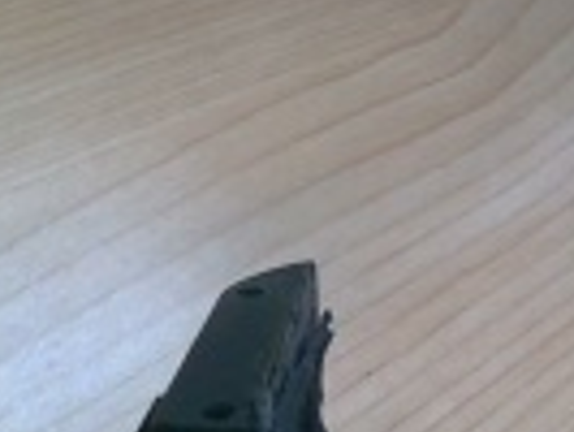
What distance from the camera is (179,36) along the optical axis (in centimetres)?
19.1

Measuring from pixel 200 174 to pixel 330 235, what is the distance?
1.04 inches

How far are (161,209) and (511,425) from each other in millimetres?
77

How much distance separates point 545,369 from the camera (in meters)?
0.181

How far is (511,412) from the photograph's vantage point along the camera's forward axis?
6.87 inches

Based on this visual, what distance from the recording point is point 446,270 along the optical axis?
7.25 inches

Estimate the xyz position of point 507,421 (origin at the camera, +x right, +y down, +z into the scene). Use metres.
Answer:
(0.042, 0.039, 0.174)

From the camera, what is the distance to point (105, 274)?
0.543 feet

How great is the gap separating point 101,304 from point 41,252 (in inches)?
0.52

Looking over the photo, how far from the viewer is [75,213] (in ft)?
0.555

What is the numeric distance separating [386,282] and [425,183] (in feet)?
0.082

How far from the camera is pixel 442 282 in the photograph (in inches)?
7.20

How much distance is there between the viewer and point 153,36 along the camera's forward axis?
0.622 ft

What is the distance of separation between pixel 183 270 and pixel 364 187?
41mm

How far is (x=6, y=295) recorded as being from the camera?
160 mm

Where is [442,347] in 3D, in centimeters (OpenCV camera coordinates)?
(3.0, 2.5, 17.7)

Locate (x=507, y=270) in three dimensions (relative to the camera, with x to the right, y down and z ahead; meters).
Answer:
(0.045, 0.011, 0.188)

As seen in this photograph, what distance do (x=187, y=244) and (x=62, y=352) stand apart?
29mm
